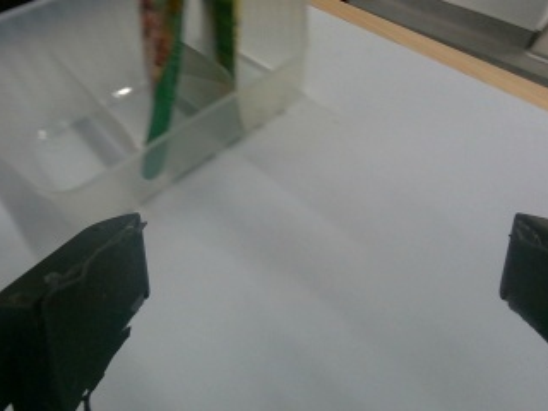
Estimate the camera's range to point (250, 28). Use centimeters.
35.2
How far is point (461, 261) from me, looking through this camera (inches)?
9.0
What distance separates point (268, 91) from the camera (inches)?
11.2
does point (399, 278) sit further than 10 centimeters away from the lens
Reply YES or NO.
YES
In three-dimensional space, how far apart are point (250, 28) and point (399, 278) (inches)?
10.5
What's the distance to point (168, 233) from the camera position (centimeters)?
25.9
